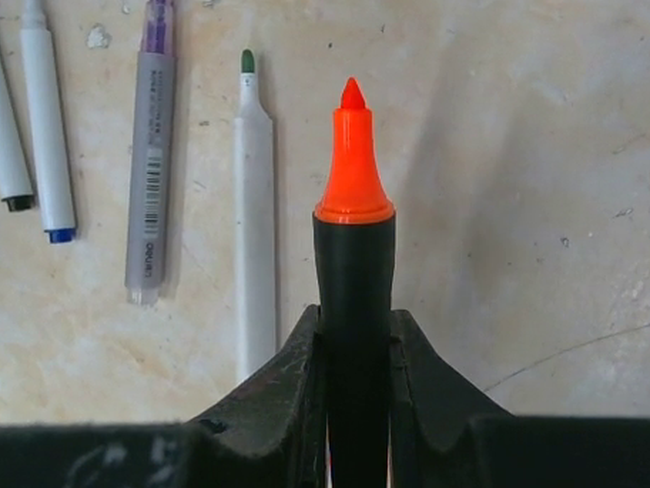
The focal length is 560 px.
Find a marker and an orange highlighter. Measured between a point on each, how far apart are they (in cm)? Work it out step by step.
Marker: pixel (12, 176), depth: about 19.1 cm
Orange highlighter: pixel (354, 214), depth: about 10.6 cm
Gap across the image: about 12.3 cm
Depth gap = 19.1 - 10.6 = 8.5 cm
Total distance = sqrt(gap across the image^2 + depth gap^2) = sqrt(12.3^2 + 8.5^2) = 15.0 cm
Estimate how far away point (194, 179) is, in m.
0.183
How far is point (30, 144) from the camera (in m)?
0.194
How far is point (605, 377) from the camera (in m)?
0.162
